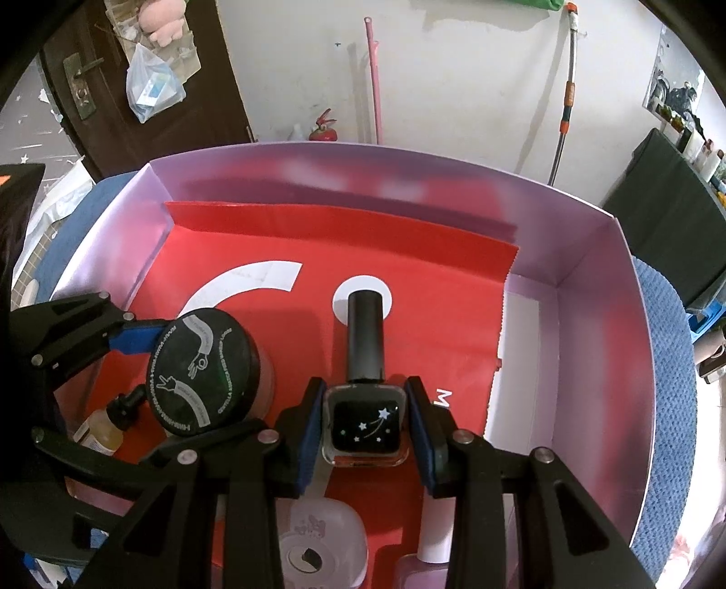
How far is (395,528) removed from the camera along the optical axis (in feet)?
0.321

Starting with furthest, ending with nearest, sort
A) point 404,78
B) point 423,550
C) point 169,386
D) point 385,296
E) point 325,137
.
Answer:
1. point 325,137
2. point 404,78
3. point 385,296
4. point 169,386
5. point 423,550

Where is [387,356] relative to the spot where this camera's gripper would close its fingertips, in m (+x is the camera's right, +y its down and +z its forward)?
(0.011, -0.016, 0.007)

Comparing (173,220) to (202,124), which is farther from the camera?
(202,124)

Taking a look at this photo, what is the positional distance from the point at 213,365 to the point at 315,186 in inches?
4.22

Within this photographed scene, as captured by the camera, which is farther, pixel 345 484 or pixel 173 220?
pixel 173 220

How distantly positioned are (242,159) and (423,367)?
15.5 cm

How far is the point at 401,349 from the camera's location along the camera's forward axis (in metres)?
0.137

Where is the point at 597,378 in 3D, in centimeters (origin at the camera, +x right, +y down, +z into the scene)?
(10.4, 2.9, 8.9)

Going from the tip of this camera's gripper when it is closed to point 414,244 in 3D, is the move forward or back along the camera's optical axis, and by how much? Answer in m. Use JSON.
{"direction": "forward", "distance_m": 0.019}

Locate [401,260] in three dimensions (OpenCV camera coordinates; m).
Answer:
(0.021, -0.031, 0.157)

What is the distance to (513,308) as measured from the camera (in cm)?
14.5

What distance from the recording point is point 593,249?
0.105m

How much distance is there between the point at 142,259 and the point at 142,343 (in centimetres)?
10.3

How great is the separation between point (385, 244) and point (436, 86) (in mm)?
1057

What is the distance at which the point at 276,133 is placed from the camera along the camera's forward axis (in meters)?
1.142

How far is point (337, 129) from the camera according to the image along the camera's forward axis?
41.85 inches

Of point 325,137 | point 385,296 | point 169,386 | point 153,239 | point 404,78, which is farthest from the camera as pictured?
point 325,137

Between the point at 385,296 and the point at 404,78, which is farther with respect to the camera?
the point at 404,78

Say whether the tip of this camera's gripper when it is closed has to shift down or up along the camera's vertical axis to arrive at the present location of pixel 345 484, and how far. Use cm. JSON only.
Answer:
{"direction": "down", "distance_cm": 4.0}

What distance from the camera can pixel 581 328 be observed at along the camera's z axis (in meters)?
0.112

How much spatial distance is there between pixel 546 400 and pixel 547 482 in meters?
0.083

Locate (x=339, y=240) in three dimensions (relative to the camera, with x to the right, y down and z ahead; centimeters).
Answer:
(-1.4, -4.5, 16.2)

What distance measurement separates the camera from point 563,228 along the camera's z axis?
0.361ft

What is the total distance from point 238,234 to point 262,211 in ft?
0.115

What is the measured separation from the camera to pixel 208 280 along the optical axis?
167mm

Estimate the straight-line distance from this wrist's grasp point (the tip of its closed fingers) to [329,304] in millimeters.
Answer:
52
